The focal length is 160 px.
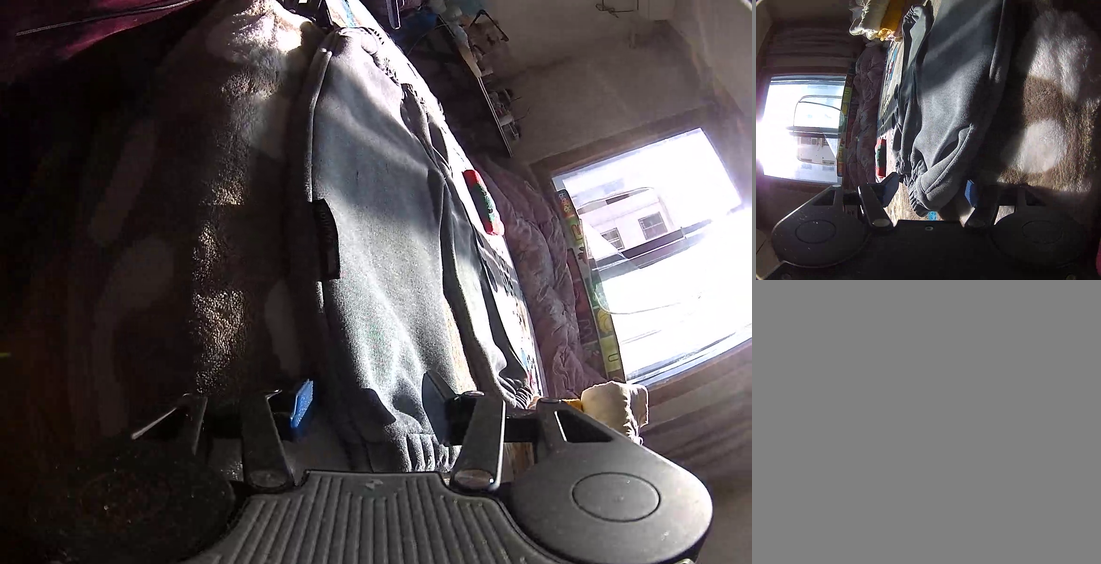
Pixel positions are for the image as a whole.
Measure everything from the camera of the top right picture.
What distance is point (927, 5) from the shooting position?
1.067 feet

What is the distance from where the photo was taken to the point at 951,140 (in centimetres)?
13.8

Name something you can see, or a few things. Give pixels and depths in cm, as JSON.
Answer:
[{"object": "purple quilt", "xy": [863, 103], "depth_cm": 154.2}]

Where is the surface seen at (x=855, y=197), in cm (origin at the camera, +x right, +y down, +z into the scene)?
(-4.3, 3.4, 8.2)

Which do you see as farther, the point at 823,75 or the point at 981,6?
the point at 823,75

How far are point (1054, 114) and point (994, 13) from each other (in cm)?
9.4

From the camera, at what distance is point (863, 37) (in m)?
1.47

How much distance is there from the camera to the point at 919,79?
0.23 metres

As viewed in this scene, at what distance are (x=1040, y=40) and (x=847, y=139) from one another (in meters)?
1.86

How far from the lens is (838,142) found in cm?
161.4

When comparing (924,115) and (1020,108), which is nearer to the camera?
(1020,108)

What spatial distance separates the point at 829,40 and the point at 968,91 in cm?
220.3

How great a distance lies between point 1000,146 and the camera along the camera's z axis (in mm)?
114

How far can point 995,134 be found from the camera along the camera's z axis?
121 mm

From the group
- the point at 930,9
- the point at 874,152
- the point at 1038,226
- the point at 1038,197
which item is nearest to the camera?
the point at 1038,226

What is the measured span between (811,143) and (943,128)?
6.526 ft

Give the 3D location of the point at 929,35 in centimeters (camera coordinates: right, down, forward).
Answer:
(0.1, -16.4, 21.9)

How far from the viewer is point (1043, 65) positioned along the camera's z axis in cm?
7.6
